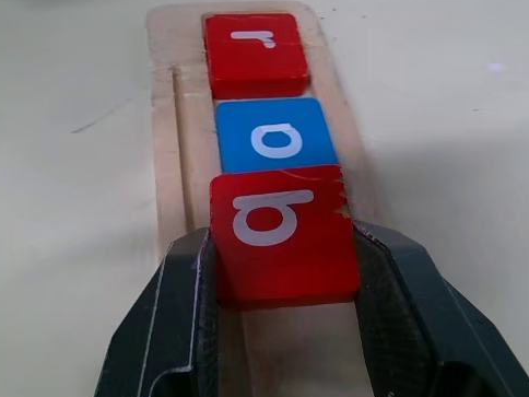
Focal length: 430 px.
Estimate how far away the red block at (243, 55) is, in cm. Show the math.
True span ≈ 3.2 cm
Opposite edges: (207, 57), (303, 54)
Span in pixels = √((303 − 207)² + (57 − 54)²) = 96 px
Distance from the camera = focal length × true span ÷ span in pixels = 430 × 3.2 ÷ 96 = 14.3 cm
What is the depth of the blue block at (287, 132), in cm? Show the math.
True span ≈ 3.2 cm
Opposite edges: (218, 138), (328, 129)
Span in pixels = √((328 − 218)² + (138 − 129)²) = 110 px
Distance from the camera = focal length × true span ÷ span in pixels = 430 × 3.2 ÷ 110 = 12.5 cm
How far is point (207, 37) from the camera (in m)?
0.143
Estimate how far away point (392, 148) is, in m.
0.128
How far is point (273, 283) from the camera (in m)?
0.096
